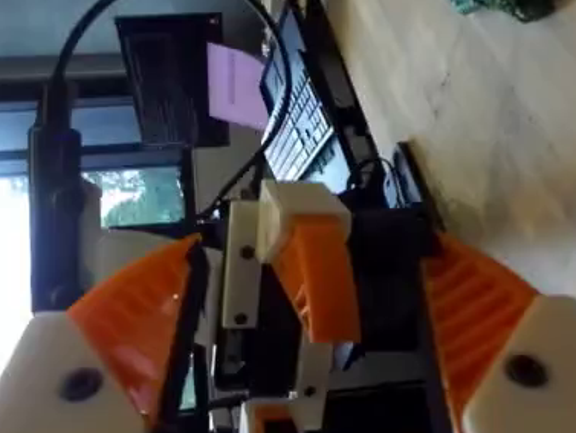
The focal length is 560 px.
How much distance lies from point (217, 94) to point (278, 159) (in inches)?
49.16

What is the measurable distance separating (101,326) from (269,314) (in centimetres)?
18.1

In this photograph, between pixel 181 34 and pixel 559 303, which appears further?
pixel 181 34

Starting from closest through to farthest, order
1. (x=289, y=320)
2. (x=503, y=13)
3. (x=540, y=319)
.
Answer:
(x=540, y=319)
(x=289, y=320)
(x=503, y=13)

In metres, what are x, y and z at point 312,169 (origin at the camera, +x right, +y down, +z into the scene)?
(0.037, -0.073, 0.867)

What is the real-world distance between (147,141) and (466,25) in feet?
6.707

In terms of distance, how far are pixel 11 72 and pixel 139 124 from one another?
1.867m

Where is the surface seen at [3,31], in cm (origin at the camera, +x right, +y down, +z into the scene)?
(-174.2, -113.3, 344.5)

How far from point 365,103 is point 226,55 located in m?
1.534

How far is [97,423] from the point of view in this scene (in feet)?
0.347

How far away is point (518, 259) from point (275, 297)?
0.559 ft

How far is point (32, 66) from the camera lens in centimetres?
364.5

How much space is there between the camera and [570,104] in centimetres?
30.8

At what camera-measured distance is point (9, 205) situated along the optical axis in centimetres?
347.2

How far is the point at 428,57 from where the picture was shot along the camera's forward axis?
1.599 ft

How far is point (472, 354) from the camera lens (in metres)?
0.123

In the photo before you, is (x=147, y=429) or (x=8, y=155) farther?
(x=8, y=155)

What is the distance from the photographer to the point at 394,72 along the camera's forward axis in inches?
22.42

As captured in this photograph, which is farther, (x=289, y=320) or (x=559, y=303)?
(x=289, y=320)

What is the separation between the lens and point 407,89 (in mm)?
540

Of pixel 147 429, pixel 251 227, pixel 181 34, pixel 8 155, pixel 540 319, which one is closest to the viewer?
pixel 147 429

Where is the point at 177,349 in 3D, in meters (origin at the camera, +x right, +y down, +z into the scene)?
(-0.025, 0.031, 0.128)

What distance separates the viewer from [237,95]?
2.171 m
